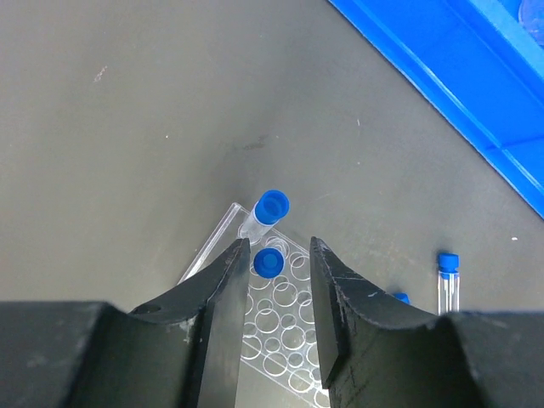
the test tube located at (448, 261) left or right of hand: Right.
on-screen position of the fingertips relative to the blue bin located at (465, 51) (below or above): Below.
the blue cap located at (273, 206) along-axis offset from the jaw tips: 0.010 m.
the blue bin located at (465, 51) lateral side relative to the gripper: Right.
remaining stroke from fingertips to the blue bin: 0.100 m.
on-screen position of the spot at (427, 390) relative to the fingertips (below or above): Below.
